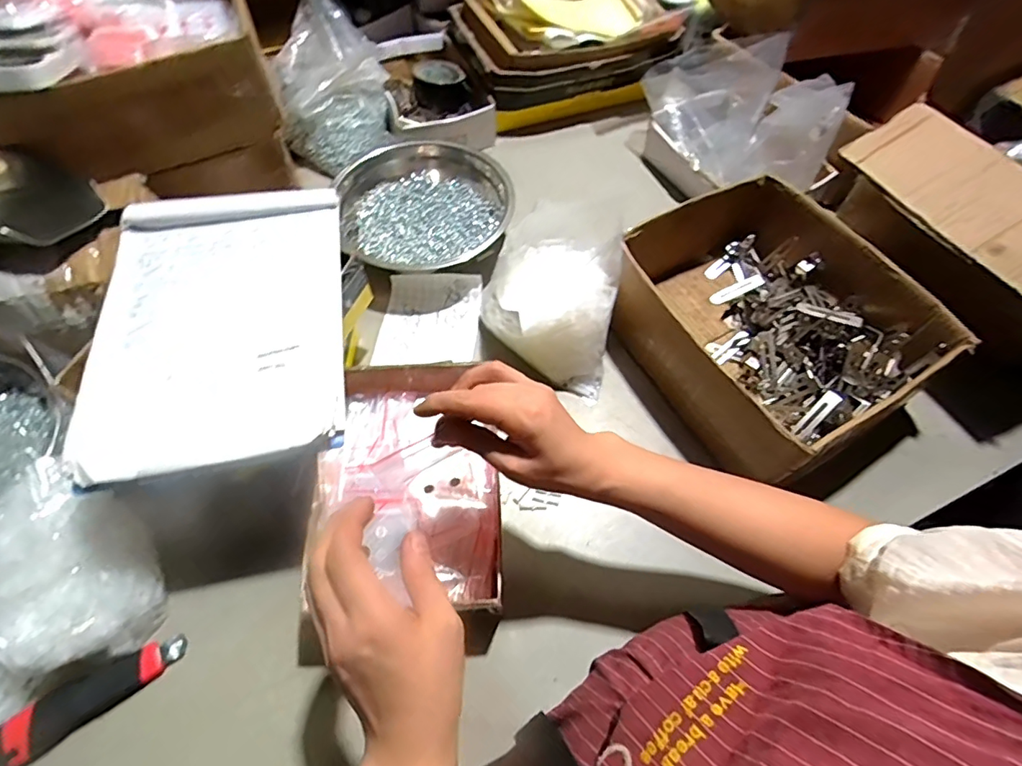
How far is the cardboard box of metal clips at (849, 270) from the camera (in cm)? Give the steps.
Edges: (688, 200), (871, 430)
Real size ≈ 35.3 cm
Apparent size = sqrt((871 - 688)^2 + (430 - 200)^2) = 294 px
Focal length ≈ 510 px
Depth = focal length * real size / apparent size = 510 * 35.3 / 294 = 61.2 cm
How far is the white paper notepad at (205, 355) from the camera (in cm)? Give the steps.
Edges: (203, 196), (203, 467)
Real size ≈ 25.4 cm
Apparent size = 467 - 196 = 271 px
Depth = focal length * real size / apparent size = 510 * 25.4 / 271 = 47.8 cm
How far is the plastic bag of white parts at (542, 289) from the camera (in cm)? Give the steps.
Edges: (591, 203), (591, 403)
Real size ≈ 24.6 cm
Apparent size = 403 - 203 = 200 px
Depth = focal length * real size / apparent size = 510 * 24.6 / 200 = 62.7 cm
